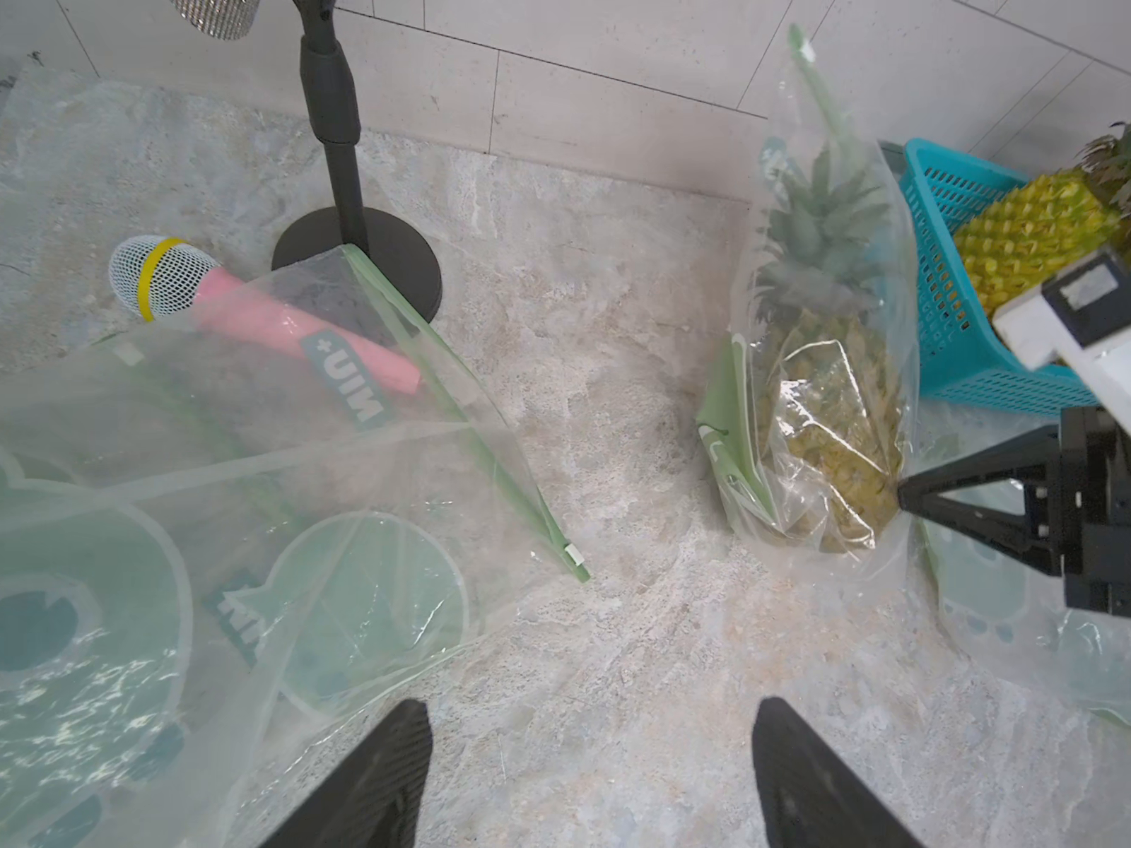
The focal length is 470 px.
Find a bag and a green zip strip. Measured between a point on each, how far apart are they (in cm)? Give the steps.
Bag: at (240, 504), depth ≈ 27.1 cm
Green zip strip: at (560, 545), depth ≈ 31.7 cm
Difference across the image ≈ 18.3 cm
Depth difference = 31.7 − 27.1 = 4.6 cm
Total distance = √(difference across the image² + depth difference²) = √(18.3² + 4.6²) = 18.9 cm
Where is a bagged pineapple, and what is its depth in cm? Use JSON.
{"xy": [810, 398], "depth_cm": 29.6}
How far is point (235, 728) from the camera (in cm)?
23.3
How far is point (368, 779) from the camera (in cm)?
7.1
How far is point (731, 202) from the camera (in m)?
0.516
